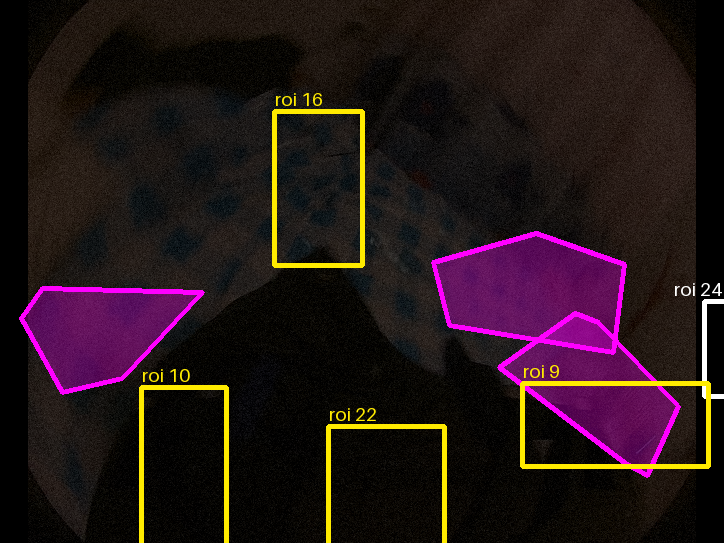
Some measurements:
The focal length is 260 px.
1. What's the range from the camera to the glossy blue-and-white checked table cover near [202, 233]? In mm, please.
318
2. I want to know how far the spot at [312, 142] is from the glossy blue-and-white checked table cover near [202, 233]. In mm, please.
314
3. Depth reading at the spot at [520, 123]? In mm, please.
721
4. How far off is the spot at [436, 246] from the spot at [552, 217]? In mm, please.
784
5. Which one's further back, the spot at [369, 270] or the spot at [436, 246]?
spot at [436, 246]
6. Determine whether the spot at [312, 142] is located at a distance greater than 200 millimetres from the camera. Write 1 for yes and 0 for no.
1
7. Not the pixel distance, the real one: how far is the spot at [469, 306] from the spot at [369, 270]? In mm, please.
282
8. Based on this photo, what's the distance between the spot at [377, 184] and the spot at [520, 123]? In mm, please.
658
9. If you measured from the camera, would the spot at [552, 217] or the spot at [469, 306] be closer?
spot at [469, 306]
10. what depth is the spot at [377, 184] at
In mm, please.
670
